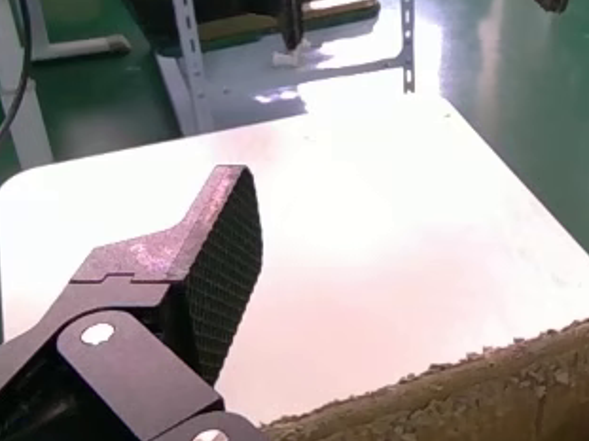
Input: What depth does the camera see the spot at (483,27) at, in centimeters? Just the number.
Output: 291.8
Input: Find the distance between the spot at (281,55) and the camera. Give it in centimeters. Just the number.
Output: 181.6
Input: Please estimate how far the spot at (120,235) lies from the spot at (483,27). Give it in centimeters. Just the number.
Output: 225.0
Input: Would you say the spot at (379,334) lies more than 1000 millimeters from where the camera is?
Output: No.
